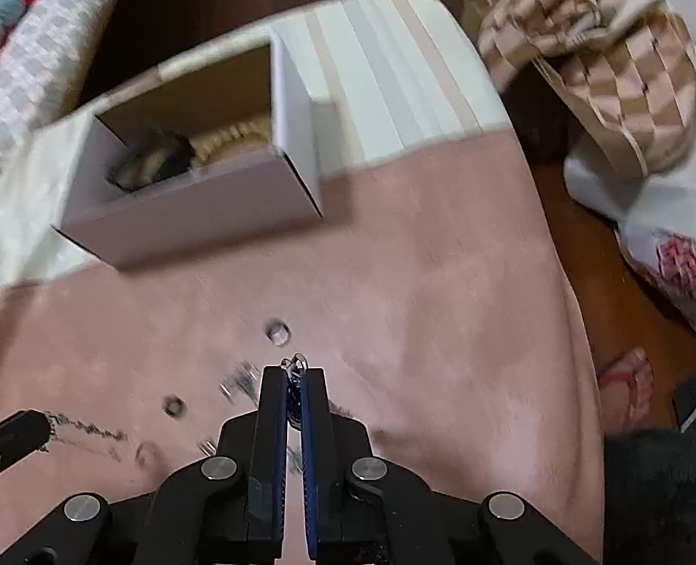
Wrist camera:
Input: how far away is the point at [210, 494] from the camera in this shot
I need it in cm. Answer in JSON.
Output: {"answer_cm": 6.6}
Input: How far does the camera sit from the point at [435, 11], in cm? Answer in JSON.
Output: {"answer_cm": 33.5}
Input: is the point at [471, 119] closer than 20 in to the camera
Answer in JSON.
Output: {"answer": true}
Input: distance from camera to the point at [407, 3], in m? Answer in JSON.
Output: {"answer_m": 0.347}
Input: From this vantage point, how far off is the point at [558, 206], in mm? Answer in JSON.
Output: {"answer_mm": 715}
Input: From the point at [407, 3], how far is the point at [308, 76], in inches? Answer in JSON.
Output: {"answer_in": 4.7}
